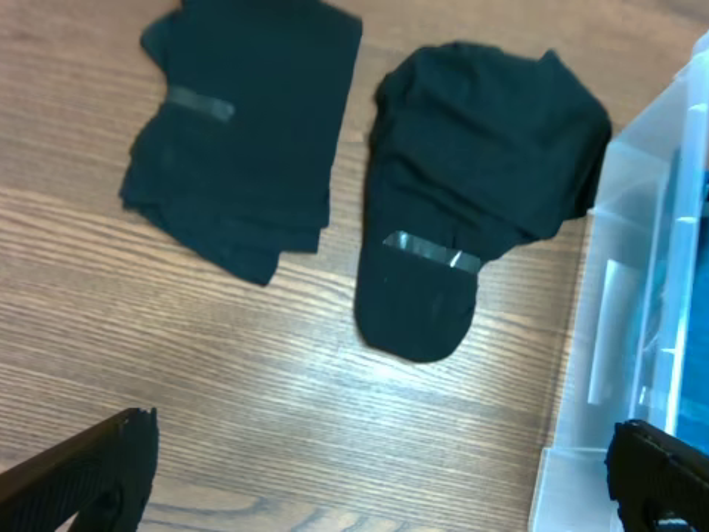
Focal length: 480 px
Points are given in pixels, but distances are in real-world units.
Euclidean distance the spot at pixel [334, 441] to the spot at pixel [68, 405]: 0.175m.
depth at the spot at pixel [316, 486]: 0.329m.
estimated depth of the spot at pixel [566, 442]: 0.350m.
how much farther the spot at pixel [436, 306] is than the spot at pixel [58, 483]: 0.288m.
